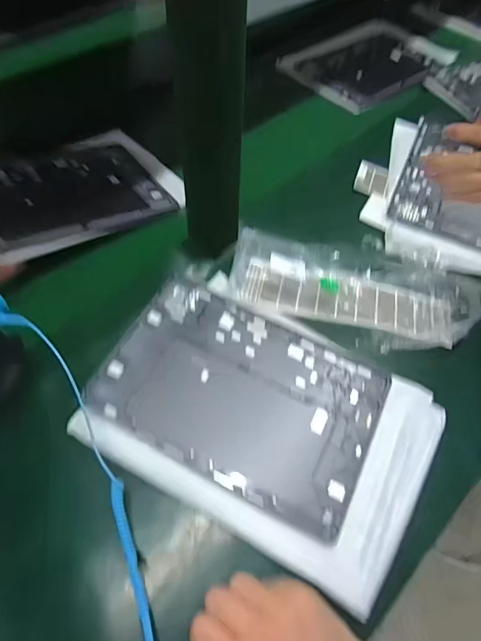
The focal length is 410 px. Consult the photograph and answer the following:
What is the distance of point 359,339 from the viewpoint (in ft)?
1.451

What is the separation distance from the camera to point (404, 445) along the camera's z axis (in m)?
0.379

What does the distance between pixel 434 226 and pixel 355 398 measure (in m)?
0.280

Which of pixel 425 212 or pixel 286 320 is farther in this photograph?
pixel 425 212

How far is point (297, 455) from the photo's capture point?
37.3 cm

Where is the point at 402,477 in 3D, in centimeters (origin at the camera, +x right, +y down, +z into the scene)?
(14.4, 13.9, 36.7)

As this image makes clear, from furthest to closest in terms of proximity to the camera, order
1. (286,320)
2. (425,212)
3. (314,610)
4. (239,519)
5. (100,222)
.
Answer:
1. (425,212)
2. (100,222)
3. (286,320)
4. (239,519)
5. (314,610)

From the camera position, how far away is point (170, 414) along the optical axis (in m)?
0.381

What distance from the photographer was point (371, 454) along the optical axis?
37.6 cm

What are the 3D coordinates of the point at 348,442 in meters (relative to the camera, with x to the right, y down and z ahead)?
(0.100, 0.112, 0.380)

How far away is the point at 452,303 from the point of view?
1.463 feet

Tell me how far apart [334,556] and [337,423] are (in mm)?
109

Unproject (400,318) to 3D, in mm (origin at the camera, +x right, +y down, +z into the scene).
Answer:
(176, -2, 454)

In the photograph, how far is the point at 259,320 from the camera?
0.439 m

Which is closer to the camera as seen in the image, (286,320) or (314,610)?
(314,610)

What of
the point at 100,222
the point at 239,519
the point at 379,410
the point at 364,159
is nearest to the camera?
the point at 239,519

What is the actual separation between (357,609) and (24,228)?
1.593 feet

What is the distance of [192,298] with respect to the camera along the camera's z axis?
0.446 meters

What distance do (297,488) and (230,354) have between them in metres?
0.140

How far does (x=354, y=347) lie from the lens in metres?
0.436

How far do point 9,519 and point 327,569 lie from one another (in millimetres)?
263

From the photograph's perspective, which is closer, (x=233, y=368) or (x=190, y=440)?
(x=190, y=440)

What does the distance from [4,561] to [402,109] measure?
795 mm
